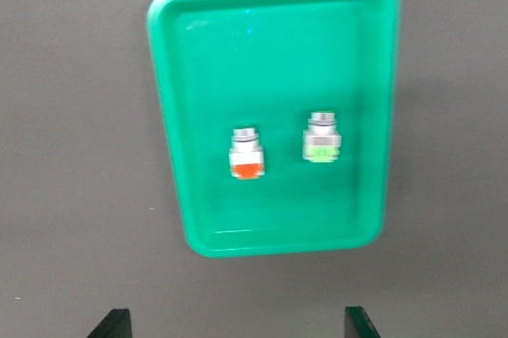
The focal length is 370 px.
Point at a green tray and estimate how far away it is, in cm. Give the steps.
Position in the image: (256, 53)
Opposite edges: (165, 124), (391, 107)
Apparent span = sqrt((391 - 165)**2 + (124 - 107)**2) = 227 px
Real span ~ 26.5 cm
Distance = focal length * real span / apparent span = 370 * 26.5 / 227 = 43.2 cm
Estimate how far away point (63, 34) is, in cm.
41.0
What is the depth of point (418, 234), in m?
0.536
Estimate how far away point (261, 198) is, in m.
0.503
